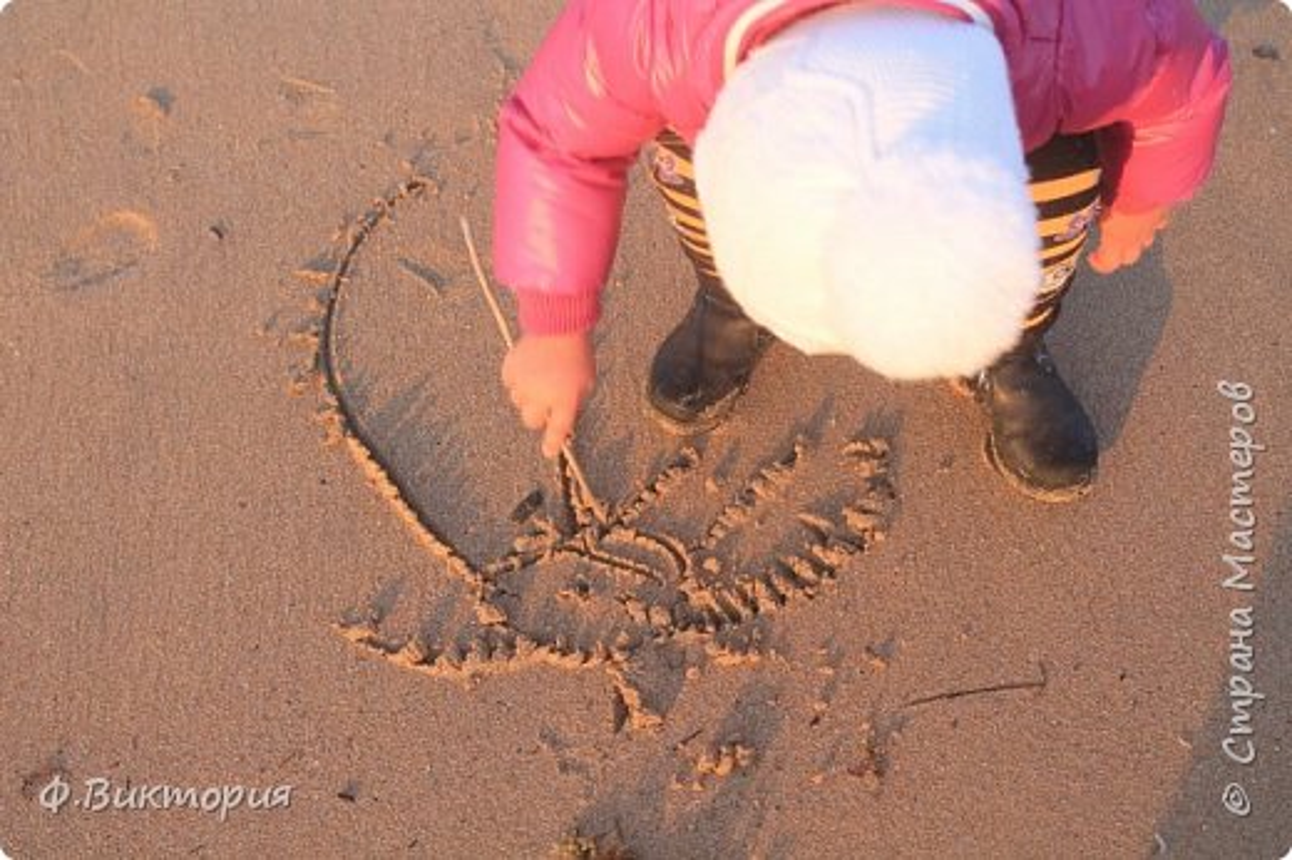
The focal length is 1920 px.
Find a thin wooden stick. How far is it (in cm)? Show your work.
Pixel: (510, 344)
Edge pixels: (460, 217), (602, 523)
Size in the image = √((602 - 460)² + (523 - 217)²) = 337 px
Real size ≈ 29.2 cm
Distance from the camera = focal length · real size / size in the image = 1920 · 29.2 / 337 = 166.4 cm
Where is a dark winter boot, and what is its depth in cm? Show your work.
Pixel: (1037, 426)
Edge pixels: (1007, 354), (1069, 500)
Size in the image = √((1069 - 1007)² + (500 - 354)²) = 159 px
Real size ≈ 13.6 cm
Distance from the camera = focal length · real size / size in the image = 1920 · 13.6 / 159 = 164.2 cm
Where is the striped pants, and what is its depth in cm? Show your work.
Pixel: (1047, 190)
Edge pixels: (664, 200), (1091, 215)
Size in the image = √((1091 - 664)² + (215 - 200)²) = 427 px
Real size ≈ 33.0 cm
Distance from the camera = focal length · real size / size in the image = 1920 · 33.0 / 427 = 148.4 cm
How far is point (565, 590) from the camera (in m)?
1.615
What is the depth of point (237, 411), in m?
1.707
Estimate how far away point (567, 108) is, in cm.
138.7
